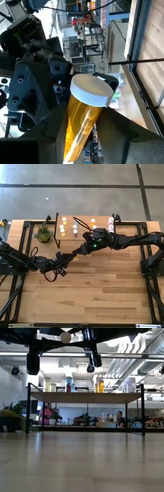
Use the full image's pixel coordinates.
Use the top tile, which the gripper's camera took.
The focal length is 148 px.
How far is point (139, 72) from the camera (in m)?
0.650
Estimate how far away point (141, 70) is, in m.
0.620
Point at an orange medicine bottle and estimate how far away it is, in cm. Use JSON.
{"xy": [80, 121], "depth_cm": 9.1}
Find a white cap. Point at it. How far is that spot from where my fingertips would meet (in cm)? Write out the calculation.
Where the fingertips would meet: at (83, 109), depth ~ 11.0 cm
White cap: at (90, 90), depth ~ 8.5 cm
Forward = object depth - fingertip depth = 8.5 - 11.0 = -2.5 cm
Right of the fingertips ~ 0.2 cm
Down from the fingertips ~ -1.5 cm
Straight-line distance = sqrt(forward**2 + right**2 + down**2) = sqrt((-2.5)**2 + 0.2**2 + (-1.5)**2) = 2.9 cm
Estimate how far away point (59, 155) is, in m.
0.063
